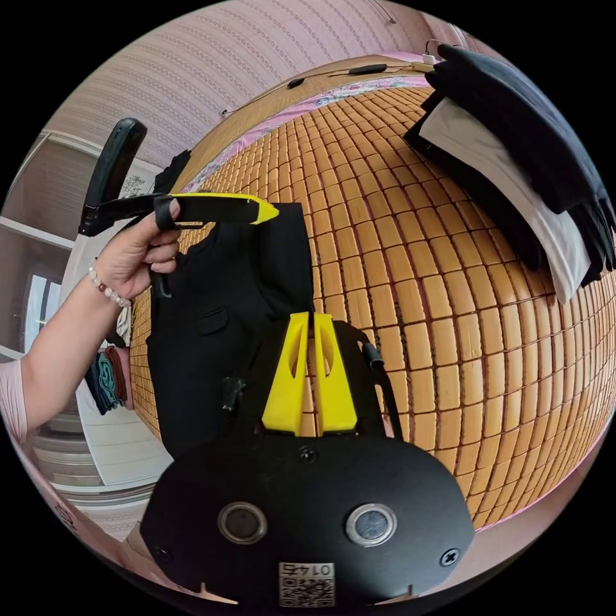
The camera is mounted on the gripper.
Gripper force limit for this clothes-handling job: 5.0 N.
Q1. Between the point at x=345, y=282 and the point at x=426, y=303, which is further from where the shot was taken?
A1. the point at x=345, y=282

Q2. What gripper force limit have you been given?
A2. 5.0 N

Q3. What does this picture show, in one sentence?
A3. It shows a fisheye view of clothes on a tiled tan mat, with a person's hand holding a black and yellow tool and a yellow-tipped gripper in the foreground.

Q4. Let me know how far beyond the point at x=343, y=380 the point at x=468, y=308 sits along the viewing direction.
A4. 4.2 centimetres

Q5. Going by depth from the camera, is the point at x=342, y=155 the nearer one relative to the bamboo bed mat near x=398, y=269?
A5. no

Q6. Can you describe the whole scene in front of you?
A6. A black garment lies on a tan mat made of small rectangular tiles, with a stack of dark and light folded clothes at the upper right. On the left, a person wearing a beaded bracelet holds a black and yellow gripper-like tool. Your own yellow-tipped gripper points into the scene from the bottom, and there is patterned wallpaper in the background.

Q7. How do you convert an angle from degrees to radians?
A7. Multiply the number of degrees by pi and divide by 180.

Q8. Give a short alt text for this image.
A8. Grippers above dark clothes on a tiled mat

